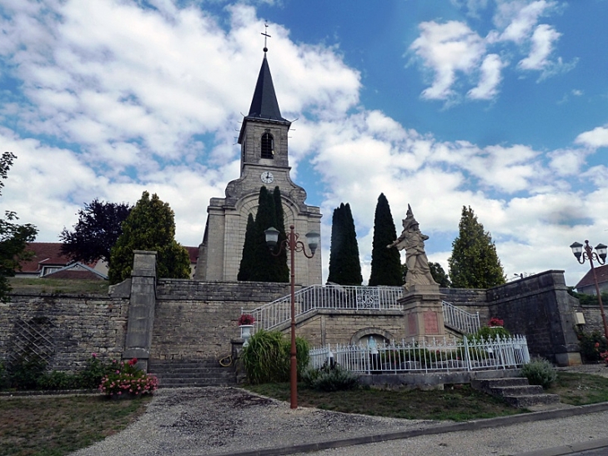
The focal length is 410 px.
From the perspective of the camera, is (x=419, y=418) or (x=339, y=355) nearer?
(x=419, y=418)

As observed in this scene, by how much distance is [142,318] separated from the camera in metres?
12.7

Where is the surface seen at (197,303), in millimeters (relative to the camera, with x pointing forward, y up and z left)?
(14832, -2683, 3824)

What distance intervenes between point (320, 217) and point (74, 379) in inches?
783

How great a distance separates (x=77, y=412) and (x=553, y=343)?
1477cm

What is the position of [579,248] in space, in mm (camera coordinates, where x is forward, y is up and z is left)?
(14097, -705, -9350)

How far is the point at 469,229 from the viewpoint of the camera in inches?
1055

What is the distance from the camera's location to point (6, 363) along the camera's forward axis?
11257mm

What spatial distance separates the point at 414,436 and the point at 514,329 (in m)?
12.9

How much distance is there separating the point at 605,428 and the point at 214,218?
23.7m

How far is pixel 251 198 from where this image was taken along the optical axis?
2796cm

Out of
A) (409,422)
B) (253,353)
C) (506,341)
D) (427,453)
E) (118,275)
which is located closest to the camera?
(427,453)

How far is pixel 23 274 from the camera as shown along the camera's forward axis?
31.5 meters

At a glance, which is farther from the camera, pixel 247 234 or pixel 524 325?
pixel 247 234

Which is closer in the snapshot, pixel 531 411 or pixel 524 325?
pixel 531 411

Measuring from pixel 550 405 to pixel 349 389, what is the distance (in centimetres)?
381

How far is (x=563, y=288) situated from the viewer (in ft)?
49.0

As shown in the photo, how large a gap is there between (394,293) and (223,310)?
6.55 meters

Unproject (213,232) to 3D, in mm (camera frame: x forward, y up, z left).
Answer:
(26853, -263, 5841)

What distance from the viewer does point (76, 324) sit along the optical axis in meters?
12.3

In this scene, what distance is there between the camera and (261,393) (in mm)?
9828

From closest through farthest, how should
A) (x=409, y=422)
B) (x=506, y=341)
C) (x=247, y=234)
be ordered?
(x=409, y=422)
(x=506, y=341)
(x=247, y=234)

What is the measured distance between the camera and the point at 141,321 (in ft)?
41.4
